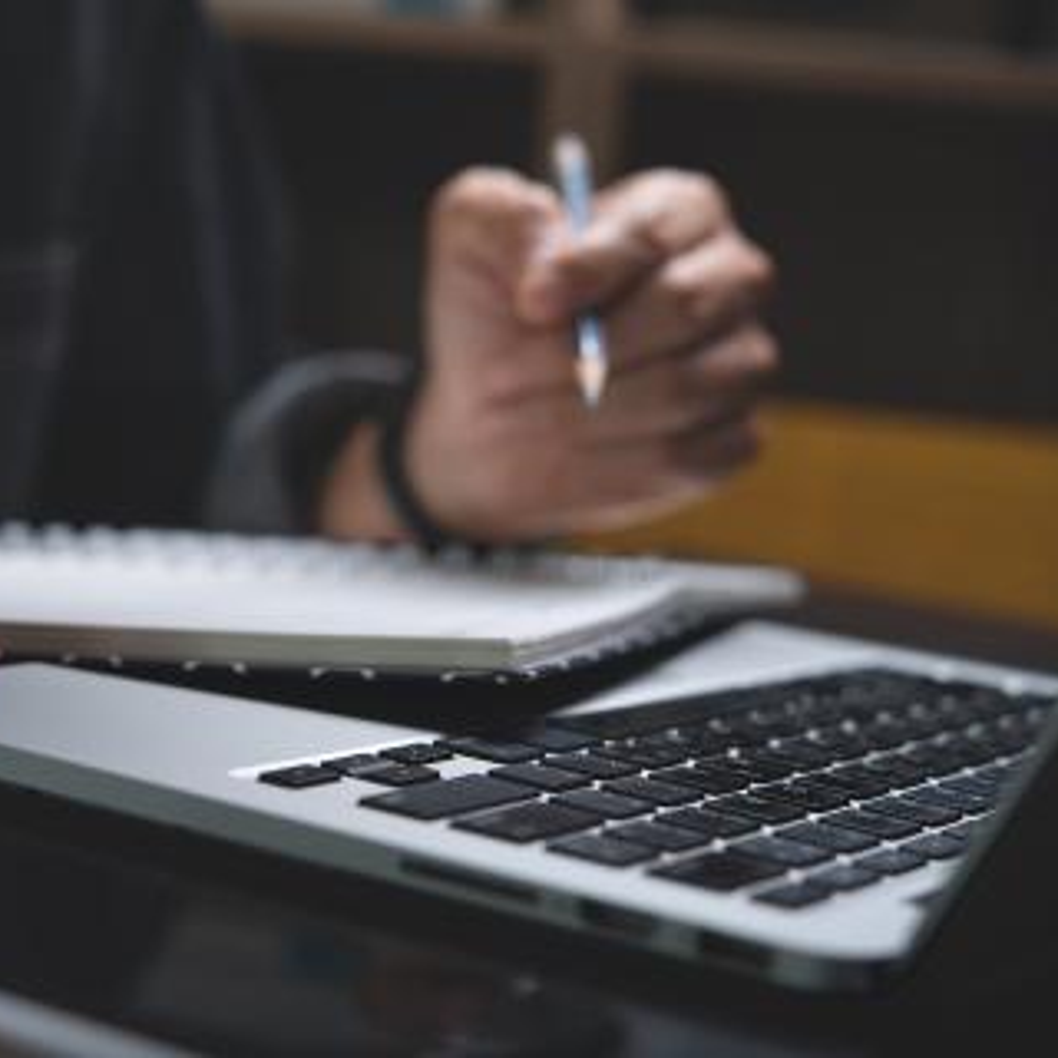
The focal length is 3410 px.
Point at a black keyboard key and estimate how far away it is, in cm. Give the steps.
Location: (451, 798)
Opposite edges: (365, 805), (533, 791)
Size in the image = √((533 − 365)² + (805 − 791)²) = 169 px
True size ≈ 3.2 cm
Depth = focal length × true size ÷ size in the image = 3410 × 3.2 ÷ 169 = 64.6 cm
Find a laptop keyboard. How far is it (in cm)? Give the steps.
Location: (729, 781)
Opposite edges: (266, 781), (1013, 768)
Size in the image = √((1013 − 266)² + (781 − 768)²) = 747 px
True size ≈ 14.7 cm
Depth = focal length × true size ÷ size in the image = 3410 × 14.7 ÷ 747 = 67.1 cm
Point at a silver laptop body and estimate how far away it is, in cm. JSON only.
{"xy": [447, 861], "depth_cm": 60.6}
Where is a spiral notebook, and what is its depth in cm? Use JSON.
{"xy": [325, 600], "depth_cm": 80.6}
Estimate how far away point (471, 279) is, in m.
1.133
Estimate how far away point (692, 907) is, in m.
0.586
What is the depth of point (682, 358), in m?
1.122
